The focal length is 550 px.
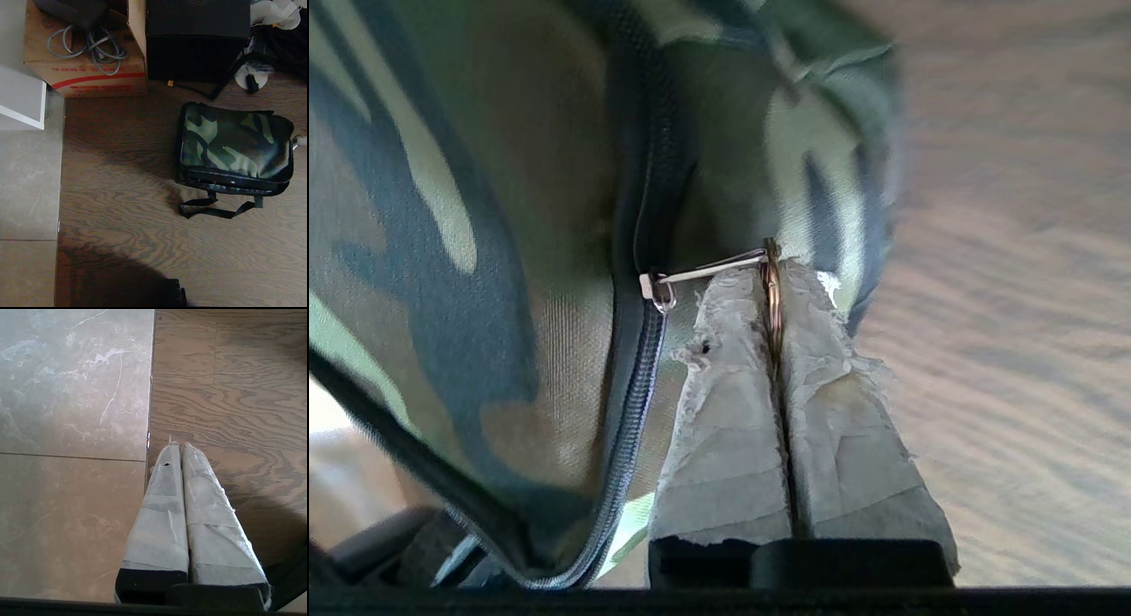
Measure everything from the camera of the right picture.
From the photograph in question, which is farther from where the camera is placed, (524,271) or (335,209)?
(335,209)

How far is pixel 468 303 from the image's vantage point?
181mm

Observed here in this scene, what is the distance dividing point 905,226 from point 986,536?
16.5cm

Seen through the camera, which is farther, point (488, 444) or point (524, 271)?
point (488, 444)

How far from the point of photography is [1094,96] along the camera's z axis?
0.623ft

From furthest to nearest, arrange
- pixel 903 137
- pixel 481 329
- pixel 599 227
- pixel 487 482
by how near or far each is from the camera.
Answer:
pixel 903 137 > pixel 487 482 > pixel 481 329 > pixel 599 227

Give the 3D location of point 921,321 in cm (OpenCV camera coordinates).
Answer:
(9.4, 0.7, 25.7)

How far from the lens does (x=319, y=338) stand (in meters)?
0.244

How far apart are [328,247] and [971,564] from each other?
0.337 meters

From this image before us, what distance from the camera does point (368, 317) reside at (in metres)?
0.218

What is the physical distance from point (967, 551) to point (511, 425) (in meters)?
0.242

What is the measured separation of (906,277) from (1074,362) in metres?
0.076

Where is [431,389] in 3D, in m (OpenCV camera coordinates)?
(-0.111, 0.031, 0.210)

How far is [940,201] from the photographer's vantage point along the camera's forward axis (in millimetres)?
233

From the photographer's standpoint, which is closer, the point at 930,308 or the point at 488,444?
the point at 488,444

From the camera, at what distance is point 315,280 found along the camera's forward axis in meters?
0.229

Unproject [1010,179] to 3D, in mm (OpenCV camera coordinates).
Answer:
(114, -50, 215)

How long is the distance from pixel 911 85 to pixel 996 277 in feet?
0.285

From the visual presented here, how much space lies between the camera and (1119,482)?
231mm

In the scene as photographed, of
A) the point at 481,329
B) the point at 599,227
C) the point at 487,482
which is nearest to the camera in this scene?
the point at 599,227

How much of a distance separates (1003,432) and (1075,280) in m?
0.080

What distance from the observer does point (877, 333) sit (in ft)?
0.895

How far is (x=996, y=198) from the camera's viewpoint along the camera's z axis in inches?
8.67
